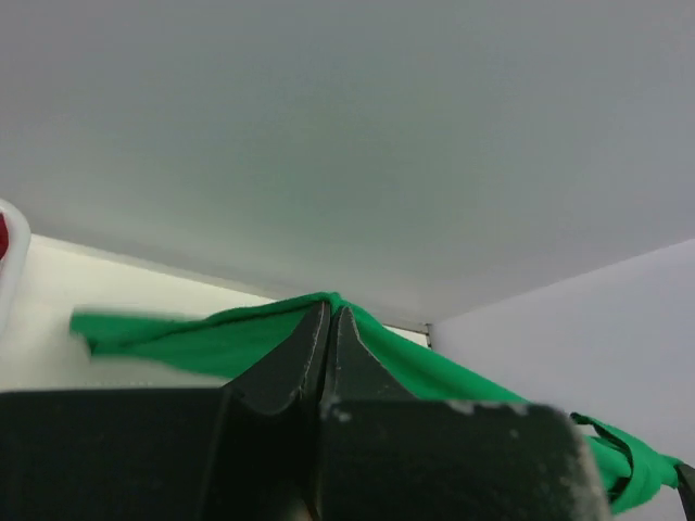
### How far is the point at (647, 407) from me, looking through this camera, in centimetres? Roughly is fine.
77 centimetres

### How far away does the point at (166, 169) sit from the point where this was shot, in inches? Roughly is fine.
18 inches

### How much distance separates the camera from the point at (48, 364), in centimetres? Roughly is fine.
48 centimetres

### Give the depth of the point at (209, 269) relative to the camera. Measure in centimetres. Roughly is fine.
67 centimetres

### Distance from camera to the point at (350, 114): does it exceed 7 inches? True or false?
true

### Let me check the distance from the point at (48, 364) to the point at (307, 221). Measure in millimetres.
346 millimetres

